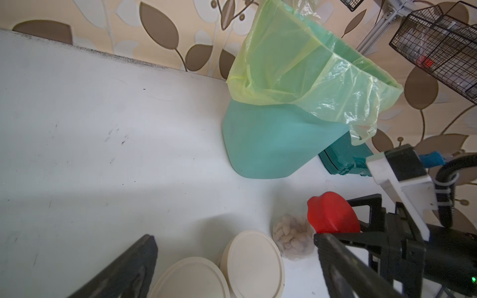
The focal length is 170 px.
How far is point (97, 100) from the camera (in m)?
0.332
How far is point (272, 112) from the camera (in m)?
0.239
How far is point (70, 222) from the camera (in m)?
0.211
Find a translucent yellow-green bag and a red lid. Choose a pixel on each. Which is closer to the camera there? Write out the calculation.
Translucent yellow-green bag: pixel (295, 65), depth ≈ 19.6 cm
Red lid: pixel (332, 215), depth ≈ 23.8 cm
Comparison: 19.6 < 23.8
Answer: translucent yellow-green bag
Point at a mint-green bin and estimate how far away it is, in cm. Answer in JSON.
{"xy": [308, 91], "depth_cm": 19.0}
